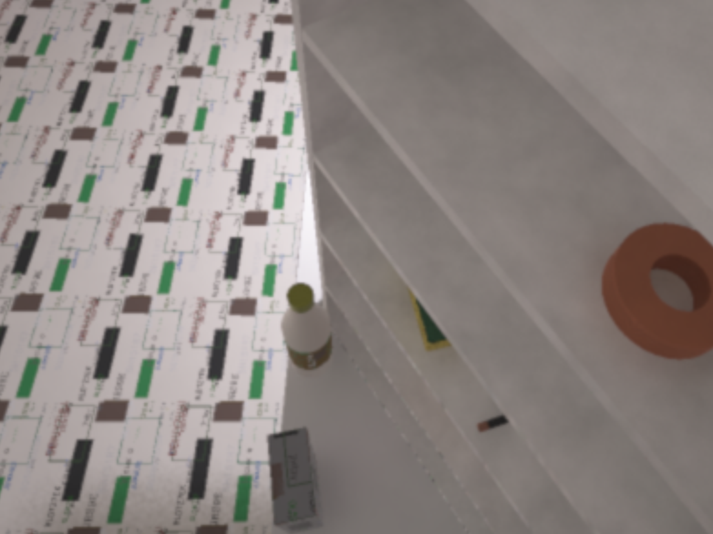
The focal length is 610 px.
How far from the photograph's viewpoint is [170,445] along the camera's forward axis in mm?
1486

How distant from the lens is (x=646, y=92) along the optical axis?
0.640ft

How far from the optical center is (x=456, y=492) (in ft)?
2.683

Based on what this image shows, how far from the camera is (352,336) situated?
2.975ft

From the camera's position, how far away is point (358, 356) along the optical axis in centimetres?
89.4

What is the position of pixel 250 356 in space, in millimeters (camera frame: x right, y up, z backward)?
(-251, -215, -1570)

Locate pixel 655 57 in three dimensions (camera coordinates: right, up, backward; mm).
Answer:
(107, 74, -202)

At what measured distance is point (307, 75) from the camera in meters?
0.439

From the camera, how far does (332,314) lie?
0.891 meters

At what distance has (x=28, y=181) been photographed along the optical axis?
5.837ft

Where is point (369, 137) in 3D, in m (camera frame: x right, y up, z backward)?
(0.012, 0.114, -0.534)

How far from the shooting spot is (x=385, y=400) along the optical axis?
2.849ft
